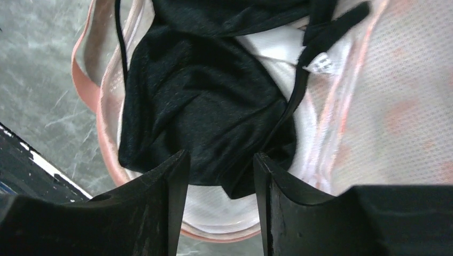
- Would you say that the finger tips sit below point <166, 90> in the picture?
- Yes.
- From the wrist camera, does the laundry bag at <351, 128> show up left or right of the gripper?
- The laundry bag at <351, 128>? right.
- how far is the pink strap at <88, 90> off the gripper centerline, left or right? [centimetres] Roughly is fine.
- From here, 12cm left.
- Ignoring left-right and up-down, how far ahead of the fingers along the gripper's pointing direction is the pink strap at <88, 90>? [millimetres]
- 76mm more.
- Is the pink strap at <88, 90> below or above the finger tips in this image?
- The pink strap at <88, 90> appears above the finger tips in the image.
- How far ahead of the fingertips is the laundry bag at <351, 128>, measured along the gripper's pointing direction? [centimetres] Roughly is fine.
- 4cm or so.
